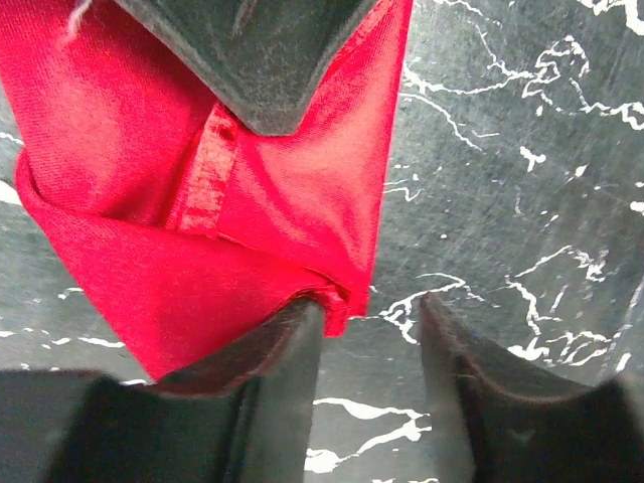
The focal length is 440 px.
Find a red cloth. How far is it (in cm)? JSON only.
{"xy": [206, 220], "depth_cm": 12.2}
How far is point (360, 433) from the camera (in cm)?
19.1
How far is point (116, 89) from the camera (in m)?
0.102
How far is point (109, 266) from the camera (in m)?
0.107
